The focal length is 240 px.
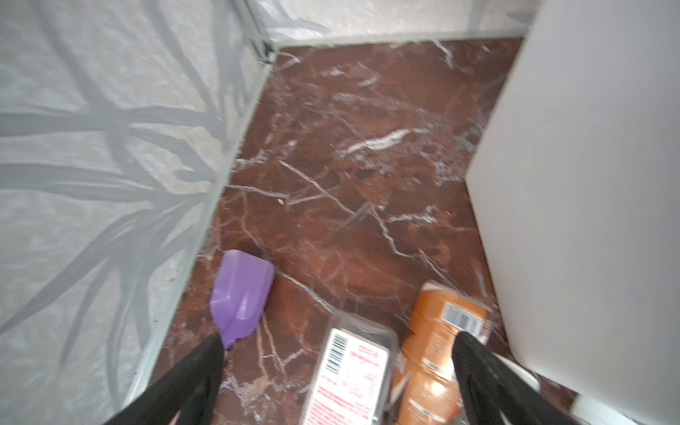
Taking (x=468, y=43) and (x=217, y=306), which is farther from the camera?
(x=468, y=43)

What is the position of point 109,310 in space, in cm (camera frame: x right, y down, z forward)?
(-29.0, 11.6, 30.1)

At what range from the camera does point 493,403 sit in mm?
71

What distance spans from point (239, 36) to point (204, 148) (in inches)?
8.47

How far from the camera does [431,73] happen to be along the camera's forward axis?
356 mm

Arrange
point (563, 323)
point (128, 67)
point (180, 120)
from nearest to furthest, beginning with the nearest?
point (563, 323) → point (128, 67) → point (180, 120)

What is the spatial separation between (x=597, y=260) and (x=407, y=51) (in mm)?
367

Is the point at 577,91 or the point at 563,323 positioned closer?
the point at 577,91

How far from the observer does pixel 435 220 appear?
0.278m

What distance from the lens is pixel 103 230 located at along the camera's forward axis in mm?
285

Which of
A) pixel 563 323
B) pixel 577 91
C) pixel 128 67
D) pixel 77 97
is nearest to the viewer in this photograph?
pixel 577 91

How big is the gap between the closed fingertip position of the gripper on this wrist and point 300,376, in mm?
195

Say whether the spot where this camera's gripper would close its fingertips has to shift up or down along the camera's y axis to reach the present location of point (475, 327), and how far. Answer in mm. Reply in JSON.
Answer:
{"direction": "down", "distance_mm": 34}

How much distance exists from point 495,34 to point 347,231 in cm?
35.8

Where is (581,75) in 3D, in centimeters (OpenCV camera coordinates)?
(12.2, -6.4, 11.9)

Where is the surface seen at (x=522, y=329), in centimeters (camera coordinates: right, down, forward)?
(16.1, 9.7, 20.9)

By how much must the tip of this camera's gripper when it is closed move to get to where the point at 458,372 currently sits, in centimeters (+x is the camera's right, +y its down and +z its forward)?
(4.7, 0.6, -0.3)

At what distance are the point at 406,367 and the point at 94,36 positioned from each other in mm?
440

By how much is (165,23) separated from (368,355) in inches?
17.91

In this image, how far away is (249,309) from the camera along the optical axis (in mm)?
269

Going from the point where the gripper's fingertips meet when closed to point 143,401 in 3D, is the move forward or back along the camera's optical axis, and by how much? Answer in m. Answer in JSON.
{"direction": "back", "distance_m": 0.032}

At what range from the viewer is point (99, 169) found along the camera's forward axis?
27.4 cm

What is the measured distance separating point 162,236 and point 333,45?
0.405 metres

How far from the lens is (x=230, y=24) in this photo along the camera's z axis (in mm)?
423

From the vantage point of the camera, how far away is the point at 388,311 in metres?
0.255

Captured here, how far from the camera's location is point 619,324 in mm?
123

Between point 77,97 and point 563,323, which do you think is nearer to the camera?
point 563,323
